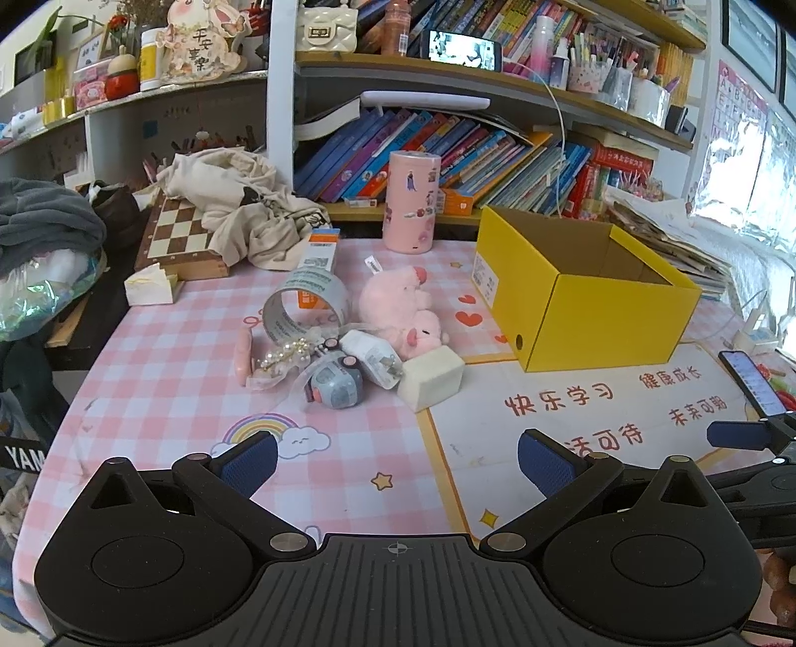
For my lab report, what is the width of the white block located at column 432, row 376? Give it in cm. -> Roughly 7 cm.
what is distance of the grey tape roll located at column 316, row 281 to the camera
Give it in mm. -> About 341 mm.
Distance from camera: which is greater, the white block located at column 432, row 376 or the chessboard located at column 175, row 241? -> The chessboard is more distant.
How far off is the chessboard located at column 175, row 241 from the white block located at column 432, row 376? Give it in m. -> Around 0.43 m, point to point.
